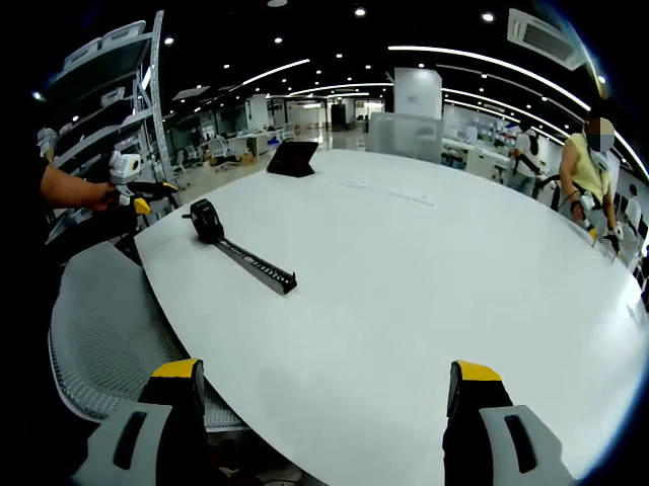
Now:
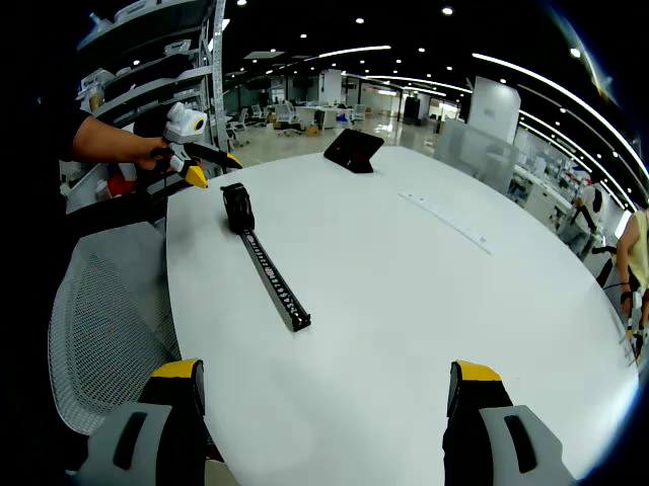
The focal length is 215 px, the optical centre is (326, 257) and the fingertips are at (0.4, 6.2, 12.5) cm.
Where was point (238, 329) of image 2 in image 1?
[233, 309]
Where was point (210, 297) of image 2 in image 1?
[199, 294]
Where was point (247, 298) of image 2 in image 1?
[234, 284]
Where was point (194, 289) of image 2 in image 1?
[182, 295]
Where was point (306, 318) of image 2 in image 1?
[291, 279]
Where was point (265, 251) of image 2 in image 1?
[239, 247]
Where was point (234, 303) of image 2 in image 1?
[223, 291]
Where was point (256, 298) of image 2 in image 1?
[242, 282]
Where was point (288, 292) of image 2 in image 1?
[270, 266]
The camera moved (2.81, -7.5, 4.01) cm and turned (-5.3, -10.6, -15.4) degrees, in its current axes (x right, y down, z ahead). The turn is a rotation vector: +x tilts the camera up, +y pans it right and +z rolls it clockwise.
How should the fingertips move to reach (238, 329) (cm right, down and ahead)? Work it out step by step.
Match in image 1: (233, 309)
Lens distortion: too large to triangulate
Depth by eye ≈ 24.8 cm
Right of the camera ≈ -11.3 cm
Down from the camera ≈ 9.3 cm
Offset = (right, down, depth) − fingertips = (-11.3, 9.3, 24.8) − (0.4, 6.2, 12.5) = (-11.7, 3.1, 12.3) cm
Between the fingers? no
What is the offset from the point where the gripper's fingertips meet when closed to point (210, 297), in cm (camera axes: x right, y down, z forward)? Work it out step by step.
Match in image 1: (199, 294)
Lens distortion: too large to triangulate
Depth by eye ≈ 28.1 cm
Right of the camera ≈ -17.2 cm
Down from the camera ≈ 5.9 cm
Offset = (right, down, depth) − fingertips = (-17.2, 5.9, 28.1) − (0.4, 6.2, 12.5) = (-17.6, -0.3, 15.6) cm
Between the fingers? no
